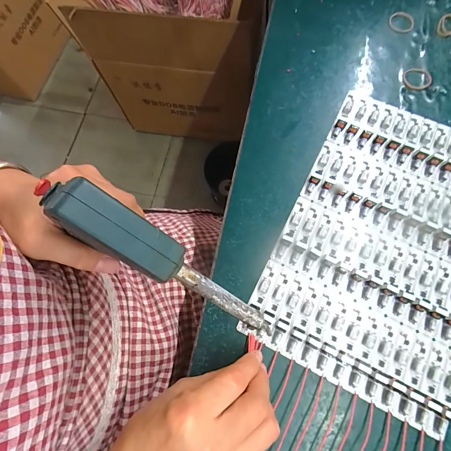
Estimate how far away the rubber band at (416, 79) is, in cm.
33.8
